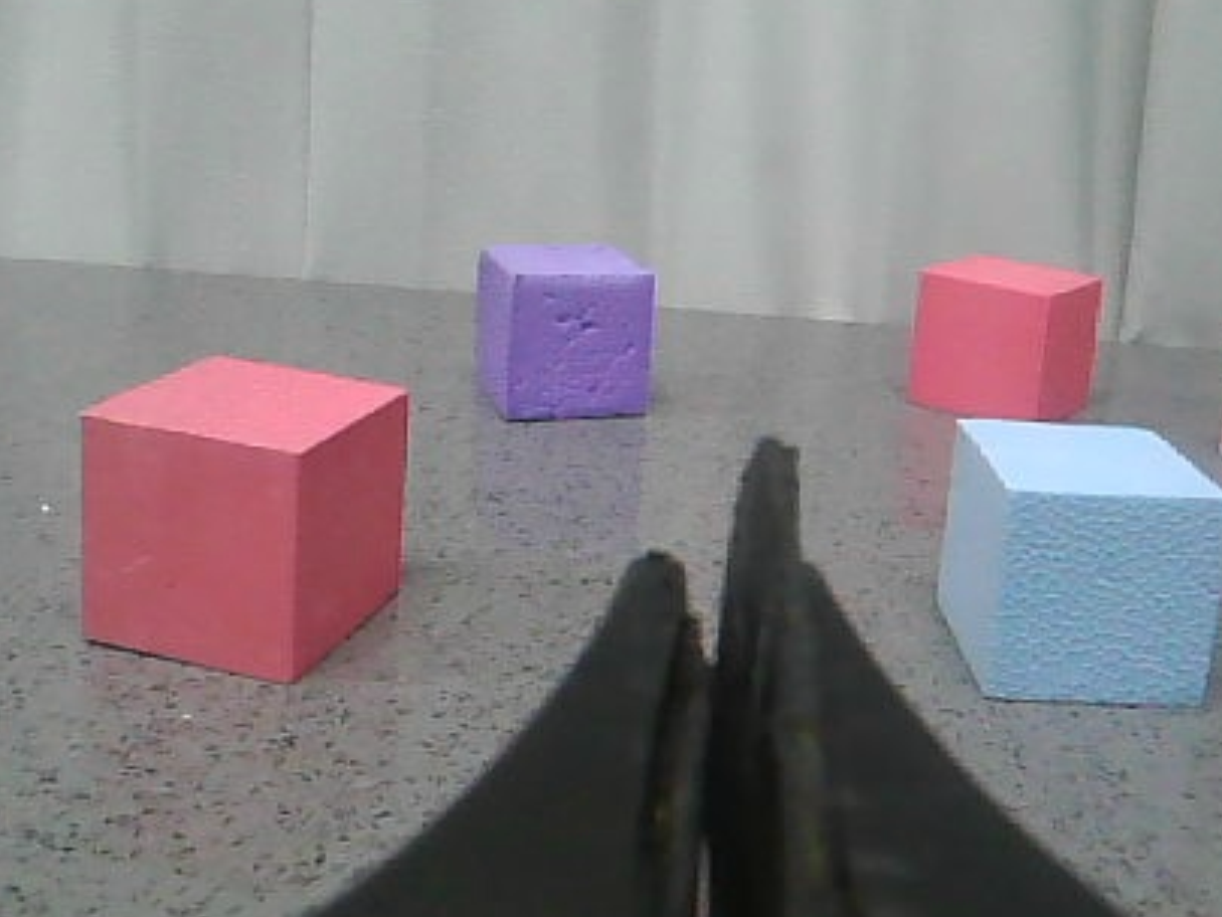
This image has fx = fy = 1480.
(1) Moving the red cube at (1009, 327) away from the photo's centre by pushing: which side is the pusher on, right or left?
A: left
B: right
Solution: A
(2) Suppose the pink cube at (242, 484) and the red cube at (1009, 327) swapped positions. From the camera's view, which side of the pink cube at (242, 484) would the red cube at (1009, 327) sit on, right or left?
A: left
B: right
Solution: A
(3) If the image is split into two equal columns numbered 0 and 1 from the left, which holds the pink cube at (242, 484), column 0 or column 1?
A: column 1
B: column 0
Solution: B
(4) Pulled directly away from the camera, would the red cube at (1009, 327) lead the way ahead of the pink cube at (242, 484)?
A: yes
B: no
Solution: A
